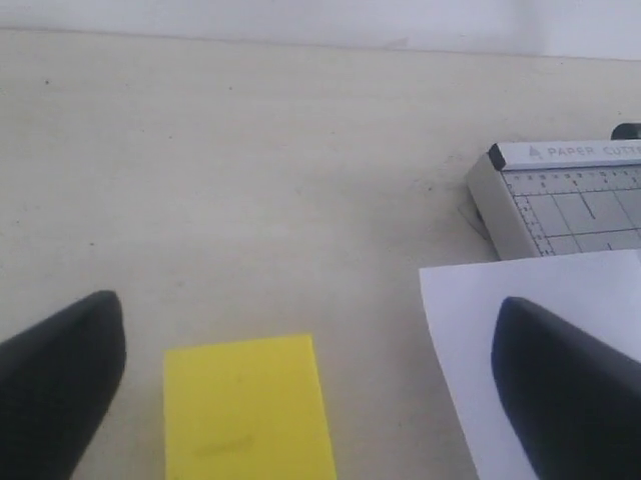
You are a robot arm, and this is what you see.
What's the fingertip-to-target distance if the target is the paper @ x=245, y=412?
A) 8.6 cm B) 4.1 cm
A) 8.6 cm
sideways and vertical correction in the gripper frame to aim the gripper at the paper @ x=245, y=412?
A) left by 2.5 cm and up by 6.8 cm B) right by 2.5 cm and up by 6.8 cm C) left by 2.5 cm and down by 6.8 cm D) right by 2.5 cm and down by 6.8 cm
C) left by 2.5 cm and down by 6.8 cm
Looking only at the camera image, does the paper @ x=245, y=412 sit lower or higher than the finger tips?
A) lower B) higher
A) lower
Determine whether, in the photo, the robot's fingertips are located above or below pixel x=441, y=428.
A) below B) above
B) above
